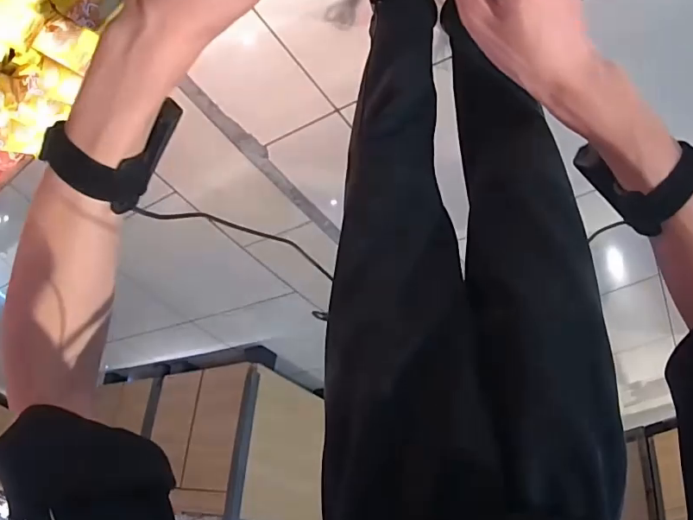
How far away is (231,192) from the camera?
5.111 ft

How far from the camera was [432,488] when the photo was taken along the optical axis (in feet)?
1.58

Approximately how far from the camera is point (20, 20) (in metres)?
0.34

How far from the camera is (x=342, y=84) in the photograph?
3.926 feet

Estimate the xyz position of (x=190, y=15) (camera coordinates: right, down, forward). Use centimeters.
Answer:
(-8.4, -12.3, 24.4)

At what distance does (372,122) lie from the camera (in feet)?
2.51

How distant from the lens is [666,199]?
0.914 ft

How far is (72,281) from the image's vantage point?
10.99 inches

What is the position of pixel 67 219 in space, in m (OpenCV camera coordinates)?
(-0.158, -0.017, 0.268)

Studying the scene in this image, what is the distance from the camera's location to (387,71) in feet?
2.73

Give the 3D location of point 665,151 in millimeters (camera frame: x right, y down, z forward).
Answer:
(193, -59, 274)

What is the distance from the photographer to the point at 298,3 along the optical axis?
3.366 feet
